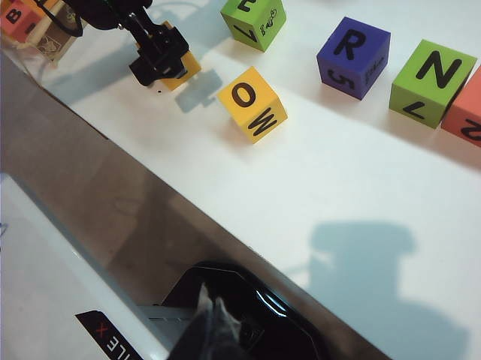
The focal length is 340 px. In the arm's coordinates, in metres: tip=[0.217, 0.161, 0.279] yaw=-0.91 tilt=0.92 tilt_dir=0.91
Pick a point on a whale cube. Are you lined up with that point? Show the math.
Whale cube: pixel (252, 103)
Where the gripper would land, going straight down: (320, 302)
Offset right in the picture ≈ -0.053 m
Offset up in the picture ≈ 0.193 m
Picture right, in the arm's axes = (cos(yaw), sin(yaw)) = (cos(-0.91), sin(-0.91)) = (0.614, -0.790)
Picture up, in the arm's axes = (-sin(yaw), cos(yaw)) = (0.790, 0.614)
Move = offset right × picture right + offset up × picture up = -0.053 × (0.614, -0.790) + 0.193 × (0.790, 0.614) = (0.120, 0.160) m
Target = tip + move = (0.217, 0.161) + (0.120, 0.160) = (0.337, 0.321) m
Distance to move = √(0.120² + 0.160²) = 0.200 m
Lined up (within 0.02 m)? 0.200 ≥ 0.02, so no
